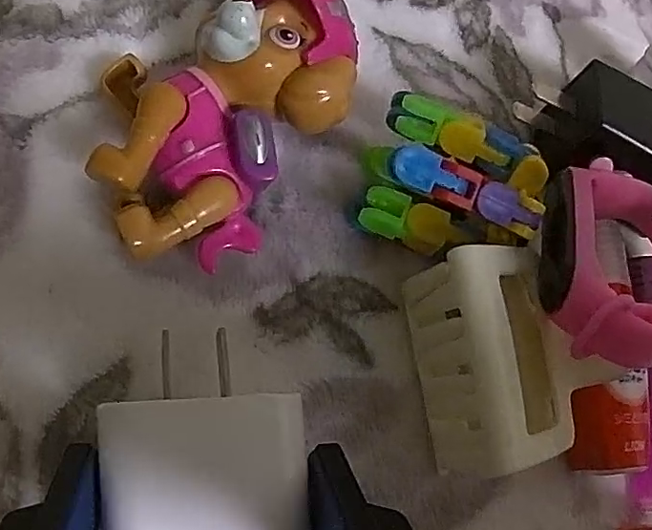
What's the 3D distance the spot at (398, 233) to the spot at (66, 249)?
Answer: Roughly 0.079 metres.
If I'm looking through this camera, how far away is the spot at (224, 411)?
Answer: Roughly 0.106 metres.
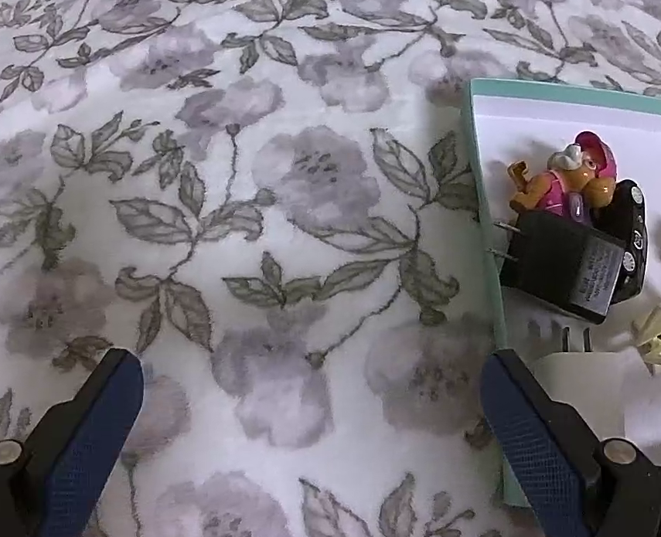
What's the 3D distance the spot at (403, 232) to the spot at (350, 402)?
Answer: Roughly 0.093 metres.
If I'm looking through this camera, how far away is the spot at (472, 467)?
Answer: Roughly 0.197 metres.
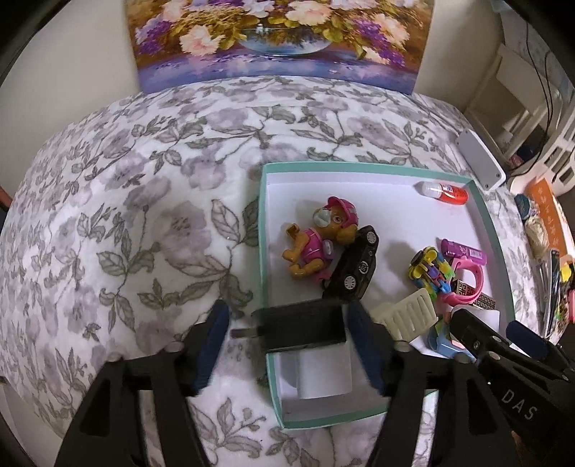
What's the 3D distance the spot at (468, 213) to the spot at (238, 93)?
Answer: Roughly 0.406 metres.
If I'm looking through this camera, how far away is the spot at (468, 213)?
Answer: Roughly 0.230 metres.
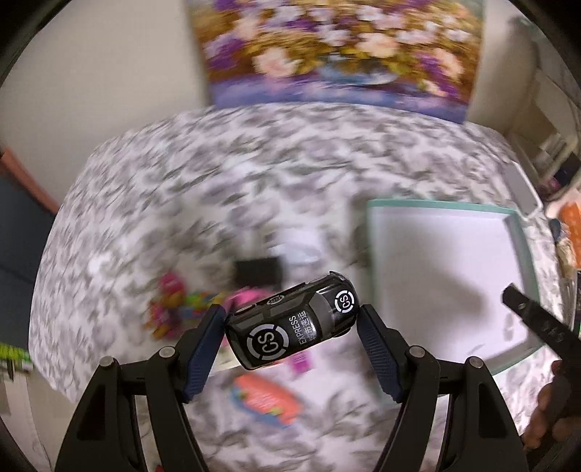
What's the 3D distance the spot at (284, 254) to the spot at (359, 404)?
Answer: Roughly 0.192 metres.
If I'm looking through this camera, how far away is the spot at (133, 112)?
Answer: Roughly 0.430 metres.
